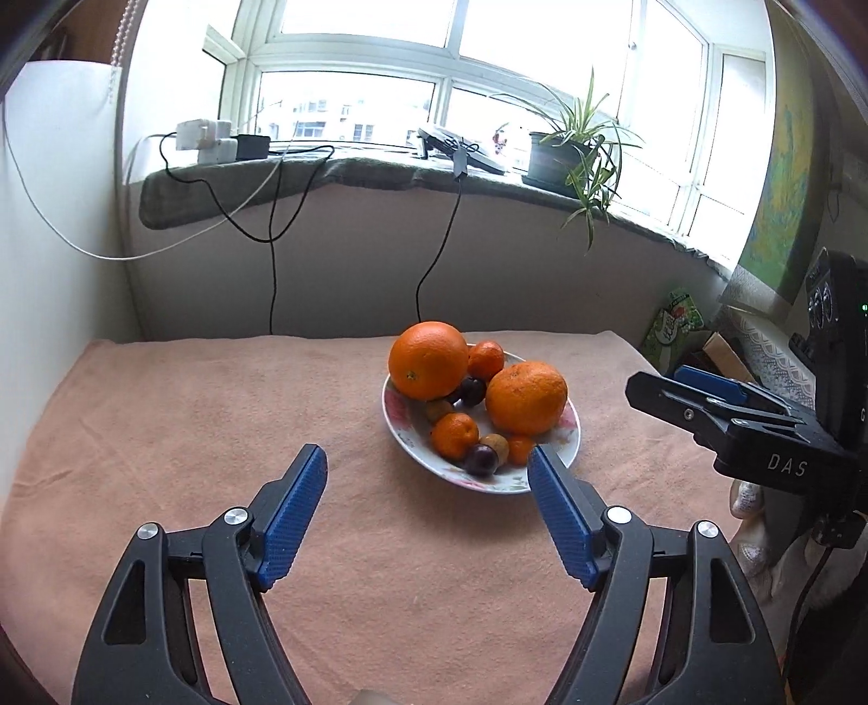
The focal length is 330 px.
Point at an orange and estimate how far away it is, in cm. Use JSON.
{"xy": [429, 356], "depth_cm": 25.9}
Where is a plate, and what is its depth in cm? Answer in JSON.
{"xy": [408, 424], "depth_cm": 27.0}
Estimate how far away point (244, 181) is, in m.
0.36
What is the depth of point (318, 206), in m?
0.41
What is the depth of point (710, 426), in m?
0.10
